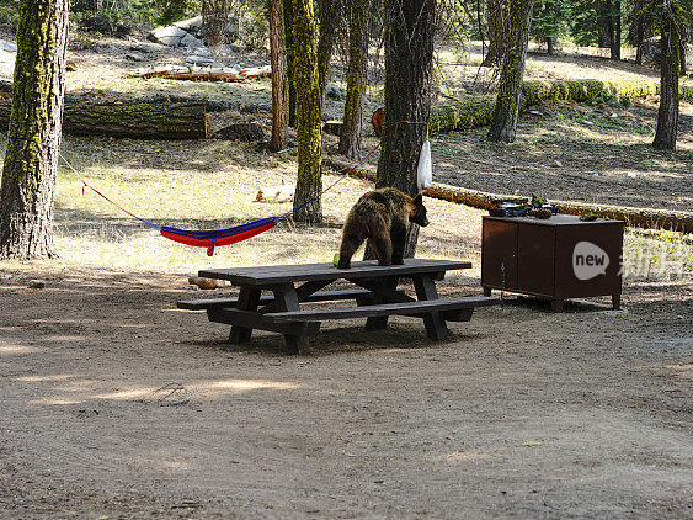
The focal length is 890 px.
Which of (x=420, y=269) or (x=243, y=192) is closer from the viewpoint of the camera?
(x=420, y=269)

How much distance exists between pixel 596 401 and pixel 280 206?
11.9m

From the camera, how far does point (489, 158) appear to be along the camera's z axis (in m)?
24.1

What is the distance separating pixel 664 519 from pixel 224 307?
17.2 ft

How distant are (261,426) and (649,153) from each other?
916 inches

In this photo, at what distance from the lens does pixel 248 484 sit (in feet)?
14.4

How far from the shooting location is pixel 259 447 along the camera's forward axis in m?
5.00

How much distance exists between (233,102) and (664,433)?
1961 cm

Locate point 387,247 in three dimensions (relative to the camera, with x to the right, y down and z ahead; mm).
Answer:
(383, -122, 8404)

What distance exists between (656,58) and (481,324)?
38.2 meters

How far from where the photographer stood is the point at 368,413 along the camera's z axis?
575 cm

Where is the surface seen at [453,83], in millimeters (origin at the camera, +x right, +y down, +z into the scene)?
(3800, -6268, 31613)

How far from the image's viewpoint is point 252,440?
5.12 metres

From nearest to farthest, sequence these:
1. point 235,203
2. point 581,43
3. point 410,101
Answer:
point 410,101
point 235,203
point 581,43

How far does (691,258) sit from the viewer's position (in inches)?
558

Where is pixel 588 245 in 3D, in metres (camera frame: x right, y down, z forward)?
(2.71, -0.16, 9.93)

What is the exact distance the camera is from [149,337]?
8460 millimetres

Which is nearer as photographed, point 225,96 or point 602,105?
point 225,96

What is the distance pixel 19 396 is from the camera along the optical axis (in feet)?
20.0

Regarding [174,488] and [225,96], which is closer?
[174,488]

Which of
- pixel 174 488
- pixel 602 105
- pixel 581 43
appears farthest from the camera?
pixel 581 43

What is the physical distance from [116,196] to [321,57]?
5581mm

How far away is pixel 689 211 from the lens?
18727 millimetres
